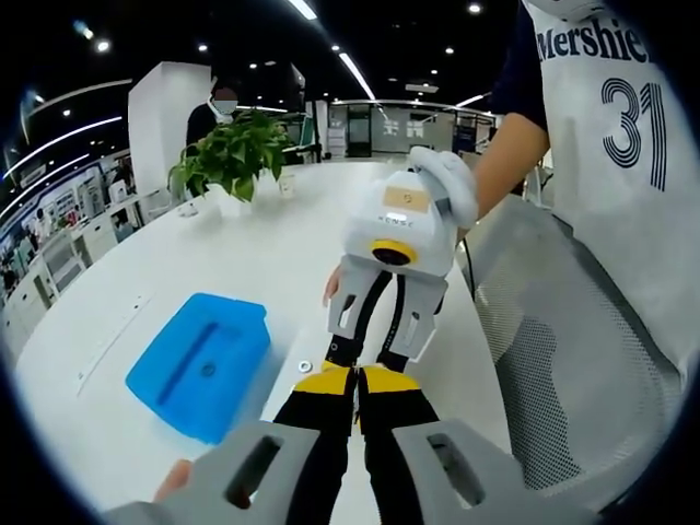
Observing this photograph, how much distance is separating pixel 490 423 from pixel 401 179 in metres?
0.234

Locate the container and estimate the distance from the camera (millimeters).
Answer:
(202, 361), 221 millimeters

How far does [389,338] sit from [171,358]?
258mm

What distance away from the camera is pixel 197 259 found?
44.1 centimetres

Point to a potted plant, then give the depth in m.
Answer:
(236, 152), 0.484 m

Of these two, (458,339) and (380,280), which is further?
(458,339)

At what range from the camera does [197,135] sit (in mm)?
982

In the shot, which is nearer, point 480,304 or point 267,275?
point 480,304

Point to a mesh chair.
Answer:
[569,361]

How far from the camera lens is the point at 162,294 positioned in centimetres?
32.9

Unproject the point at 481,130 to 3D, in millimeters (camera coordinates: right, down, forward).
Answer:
(3296, -3412, 4502)

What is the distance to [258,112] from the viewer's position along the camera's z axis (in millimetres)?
545

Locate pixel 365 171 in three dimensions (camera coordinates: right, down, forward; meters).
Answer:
(0.075, -0.545, 1.278)

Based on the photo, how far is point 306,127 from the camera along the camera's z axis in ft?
5.108

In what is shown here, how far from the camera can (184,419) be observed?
15.0 centimetres

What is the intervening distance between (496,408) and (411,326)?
14.5 cm

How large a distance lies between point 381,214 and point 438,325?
210 mm

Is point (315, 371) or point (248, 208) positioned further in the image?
point (248, 208)

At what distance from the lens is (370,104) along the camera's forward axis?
4.730 meters

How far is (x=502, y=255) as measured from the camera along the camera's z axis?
311 mm
